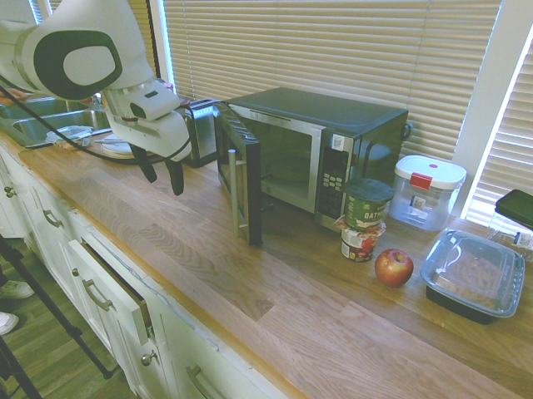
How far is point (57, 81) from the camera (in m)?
0.414
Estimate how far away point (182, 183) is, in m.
0.640
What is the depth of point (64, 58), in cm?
40.5
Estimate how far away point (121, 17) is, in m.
0.461
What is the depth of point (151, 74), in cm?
53.2
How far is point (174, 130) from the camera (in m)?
0.528
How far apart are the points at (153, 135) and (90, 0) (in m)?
0.200
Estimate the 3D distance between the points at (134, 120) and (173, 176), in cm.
11.8
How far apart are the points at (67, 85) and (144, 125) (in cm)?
14.7
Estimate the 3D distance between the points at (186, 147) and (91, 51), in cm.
18.8
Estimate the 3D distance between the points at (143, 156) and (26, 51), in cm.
27.2
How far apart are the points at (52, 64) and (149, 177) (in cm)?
30.5
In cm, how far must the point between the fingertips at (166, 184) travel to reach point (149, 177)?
4.2
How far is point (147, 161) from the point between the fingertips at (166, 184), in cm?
5.9
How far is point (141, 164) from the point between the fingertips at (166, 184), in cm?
6.3
